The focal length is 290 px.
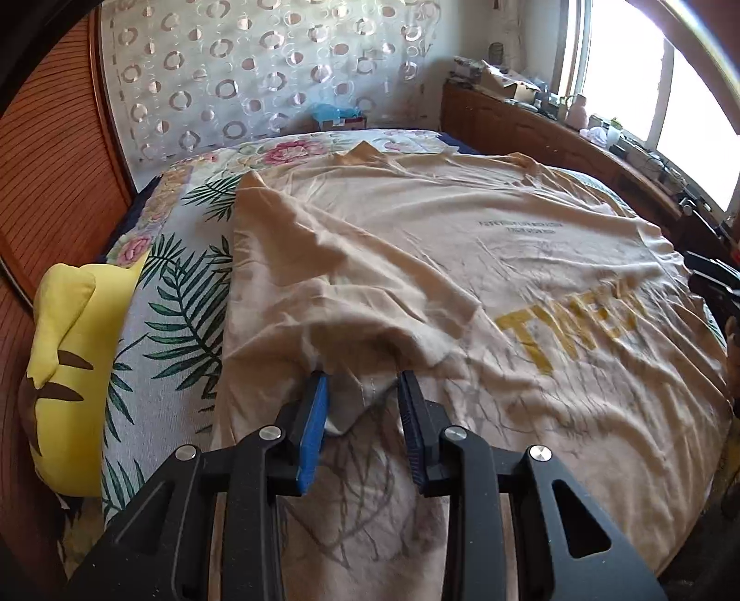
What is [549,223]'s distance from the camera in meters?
0.23

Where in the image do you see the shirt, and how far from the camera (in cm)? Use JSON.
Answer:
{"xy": [462, 241], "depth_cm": 20.3}

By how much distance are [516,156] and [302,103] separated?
1783 mm

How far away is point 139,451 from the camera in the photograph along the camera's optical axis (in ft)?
0.33

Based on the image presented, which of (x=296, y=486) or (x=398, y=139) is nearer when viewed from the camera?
(x=296, y=486)

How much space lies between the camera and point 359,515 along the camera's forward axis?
0.10m

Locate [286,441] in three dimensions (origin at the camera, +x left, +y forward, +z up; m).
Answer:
(0.022, 0.074, -0.037)

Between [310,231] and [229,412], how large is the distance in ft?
0.38

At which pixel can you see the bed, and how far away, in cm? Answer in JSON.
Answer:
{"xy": [185, 287], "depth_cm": 17.1}

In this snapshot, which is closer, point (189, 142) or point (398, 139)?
point (398, 139)

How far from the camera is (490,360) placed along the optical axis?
0.461 feet

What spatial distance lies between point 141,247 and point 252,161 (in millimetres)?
631

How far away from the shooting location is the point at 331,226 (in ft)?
0.63

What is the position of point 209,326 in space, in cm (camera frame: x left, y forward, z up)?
(9.0, 15.1, -0.9)

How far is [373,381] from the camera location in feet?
0.42

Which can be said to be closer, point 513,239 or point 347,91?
point 513,239

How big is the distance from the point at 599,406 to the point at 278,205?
0.825 ft

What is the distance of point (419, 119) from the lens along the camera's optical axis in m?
1.79

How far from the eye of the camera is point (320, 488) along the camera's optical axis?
0.337 feet
